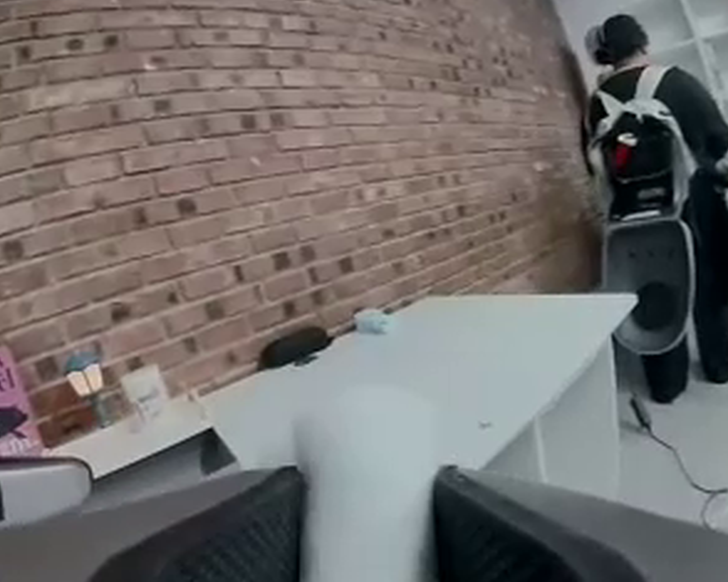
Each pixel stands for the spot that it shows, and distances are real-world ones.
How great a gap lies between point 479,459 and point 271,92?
939 mm

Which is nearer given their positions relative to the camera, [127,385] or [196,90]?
[127,385]

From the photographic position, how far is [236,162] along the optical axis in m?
0.835

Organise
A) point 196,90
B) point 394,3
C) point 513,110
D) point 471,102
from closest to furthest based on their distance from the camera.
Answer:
point 196,90
point 394,3
point 471,102
point 513,110

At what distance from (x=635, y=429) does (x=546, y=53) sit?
6.791 ft

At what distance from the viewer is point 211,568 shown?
2.49 inches

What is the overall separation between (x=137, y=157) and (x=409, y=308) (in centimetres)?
78.3

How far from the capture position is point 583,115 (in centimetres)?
213.2

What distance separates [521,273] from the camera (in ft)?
5.009

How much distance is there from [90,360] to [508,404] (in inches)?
26.61

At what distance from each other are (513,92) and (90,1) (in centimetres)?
168.9

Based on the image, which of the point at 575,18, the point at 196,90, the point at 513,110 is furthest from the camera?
the point at 575,18

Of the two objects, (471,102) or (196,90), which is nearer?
(196,90)

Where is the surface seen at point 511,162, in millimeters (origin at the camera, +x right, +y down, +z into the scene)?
(646, -567, 1528)

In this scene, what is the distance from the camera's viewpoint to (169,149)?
2.440 ft

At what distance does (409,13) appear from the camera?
1201mm

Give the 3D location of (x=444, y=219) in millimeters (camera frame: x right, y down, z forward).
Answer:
(275, -246, 1248)

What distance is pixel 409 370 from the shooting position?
0.631 m

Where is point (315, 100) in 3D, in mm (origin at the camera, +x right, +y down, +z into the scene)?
(-135, -528, 965)

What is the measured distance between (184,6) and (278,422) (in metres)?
0.981

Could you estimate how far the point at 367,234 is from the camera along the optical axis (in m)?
1.055

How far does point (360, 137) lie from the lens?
1.050 meters

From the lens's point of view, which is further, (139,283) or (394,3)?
(394,3)
